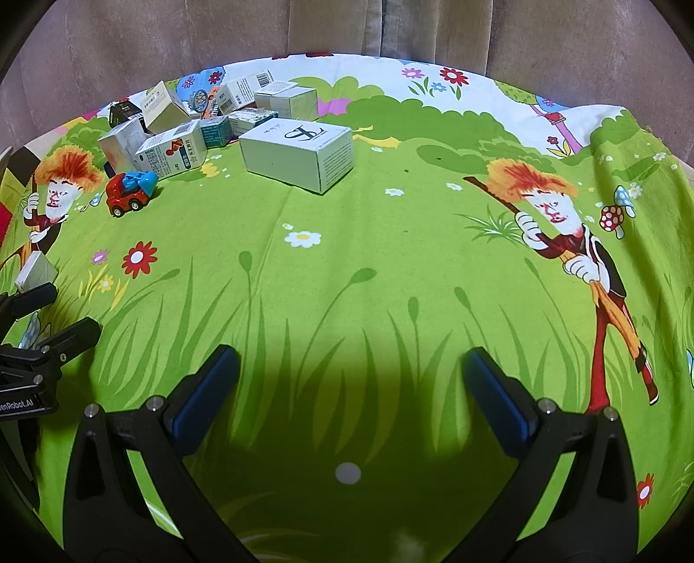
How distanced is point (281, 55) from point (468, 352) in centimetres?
43.6

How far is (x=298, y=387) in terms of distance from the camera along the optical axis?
4.08 inches

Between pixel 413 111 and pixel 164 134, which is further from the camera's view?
pixel 413 111

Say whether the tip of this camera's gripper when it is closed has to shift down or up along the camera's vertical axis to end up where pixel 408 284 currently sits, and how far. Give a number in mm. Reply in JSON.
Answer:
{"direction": "up", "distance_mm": 29}

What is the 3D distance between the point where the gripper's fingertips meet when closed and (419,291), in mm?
43

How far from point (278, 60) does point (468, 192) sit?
13.37 inches

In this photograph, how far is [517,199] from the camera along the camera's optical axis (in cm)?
18.6

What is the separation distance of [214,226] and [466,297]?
0.164 metres

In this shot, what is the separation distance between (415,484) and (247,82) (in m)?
0.392

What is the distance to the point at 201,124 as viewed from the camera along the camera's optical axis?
0.753 ft

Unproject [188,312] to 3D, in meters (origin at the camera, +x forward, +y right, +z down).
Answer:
(0.124, -0.088, 0.022)

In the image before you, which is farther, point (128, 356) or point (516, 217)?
point (516, 217)

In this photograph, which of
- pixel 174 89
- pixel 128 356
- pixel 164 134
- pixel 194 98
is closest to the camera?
pixel 128 356

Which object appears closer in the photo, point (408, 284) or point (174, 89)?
point (408, 284)

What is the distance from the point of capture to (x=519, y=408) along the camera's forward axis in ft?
0.209

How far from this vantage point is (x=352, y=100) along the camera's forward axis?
11.41 inches

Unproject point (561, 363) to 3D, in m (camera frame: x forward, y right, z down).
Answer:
(0.103, 0.113, 0.049)

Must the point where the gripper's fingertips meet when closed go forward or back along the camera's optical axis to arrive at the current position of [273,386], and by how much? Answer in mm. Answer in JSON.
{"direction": "back", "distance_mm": 26}

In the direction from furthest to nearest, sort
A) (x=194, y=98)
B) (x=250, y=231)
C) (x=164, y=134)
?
(x=194, y=98), (x=164, y=134), (x=250, y=231)

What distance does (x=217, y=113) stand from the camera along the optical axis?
27.8cm

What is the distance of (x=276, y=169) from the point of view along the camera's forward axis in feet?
0.613

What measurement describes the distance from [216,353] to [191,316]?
0.134ft

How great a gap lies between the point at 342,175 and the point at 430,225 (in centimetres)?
7.6

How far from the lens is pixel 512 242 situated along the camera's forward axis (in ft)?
0.511

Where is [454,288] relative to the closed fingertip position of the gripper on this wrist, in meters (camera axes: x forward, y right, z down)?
(0.005, 0.054, -0.027)

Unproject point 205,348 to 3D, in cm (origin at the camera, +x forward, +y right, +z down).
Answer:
(11.3, -7.1, 3.8)

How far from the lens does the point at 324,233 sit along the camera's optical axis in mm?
158
